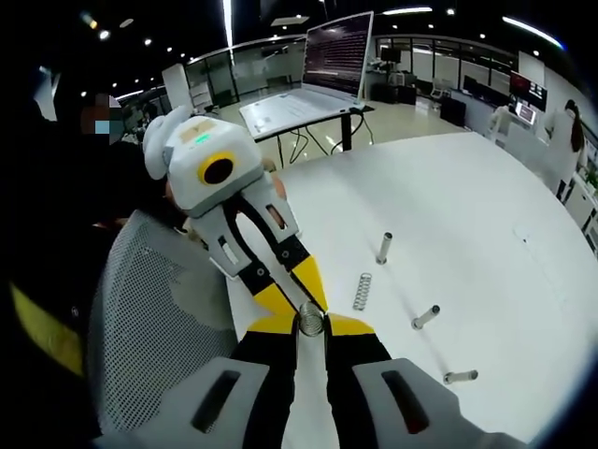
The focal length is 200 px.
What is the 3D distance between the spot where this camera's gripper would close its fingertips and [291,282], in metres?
0.155

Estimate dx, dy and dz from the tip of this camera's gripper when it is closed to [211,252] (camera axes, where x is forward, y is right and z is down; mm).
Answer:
(22, -81, -42)

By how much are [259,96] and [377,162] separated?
219.75 inches

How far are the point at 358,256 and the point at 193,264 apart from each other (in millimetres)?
255

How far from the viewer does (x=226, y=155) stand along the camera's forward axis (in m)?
0.115

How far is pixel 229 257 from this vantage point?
0.151 m

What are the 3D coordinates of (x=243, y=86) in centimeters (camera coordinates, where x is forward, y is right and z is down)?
(426.6, -174.7, -393.5)

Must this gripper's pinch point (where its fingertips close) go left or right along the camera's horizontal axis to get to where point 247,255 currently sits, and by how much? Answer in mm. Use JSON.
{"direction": "left", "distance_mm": 51}

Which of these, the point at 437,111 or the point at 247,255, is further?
the point at 437,111

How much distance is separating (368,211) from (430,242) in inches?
5.03

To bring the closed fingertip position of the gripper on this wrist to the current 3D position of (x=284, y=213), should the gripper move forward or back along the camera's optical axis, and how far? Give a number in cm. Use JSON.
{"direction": "forward", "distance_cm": 4.2}

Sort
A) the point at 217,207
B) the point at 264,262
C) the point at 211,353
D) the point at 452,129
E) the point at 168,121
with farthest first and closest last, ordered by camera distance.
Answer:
the point at 452,129
the point at 264,262
the point at 211,353
the point at 217,207
the point at 168,121

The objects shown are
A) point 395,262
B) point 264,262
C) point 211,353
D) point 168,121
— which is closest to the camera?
point 168,121

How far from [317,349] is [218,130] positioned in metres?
0.244

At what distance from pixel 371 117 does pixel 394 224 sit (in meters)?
3.604

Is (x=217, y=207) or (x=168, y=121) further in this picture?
(x=217, y=207)

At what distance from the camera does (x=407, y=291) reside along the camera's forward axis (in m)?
0.241

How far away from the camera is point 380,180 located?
16.44 inches

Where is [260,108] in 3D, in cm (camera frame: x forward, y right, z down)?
(48.6, -13.3, -34.3)

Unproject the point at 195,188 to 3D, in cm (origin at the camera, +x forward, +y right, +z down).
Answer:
(12.0, -7.6, -2.7)

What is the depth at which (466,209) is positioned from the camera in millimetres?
325

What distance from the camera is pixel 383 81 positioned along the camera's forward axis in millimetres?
3590

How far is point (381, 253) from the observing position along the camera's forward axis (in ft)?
0.867

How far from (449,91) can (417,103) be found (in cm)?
113.6

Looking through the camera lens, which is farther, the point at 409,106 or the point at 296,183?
the point at 409,106

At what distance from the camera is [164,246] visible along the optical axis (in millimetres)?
226

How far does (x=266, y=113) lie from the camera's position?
0.433 metres
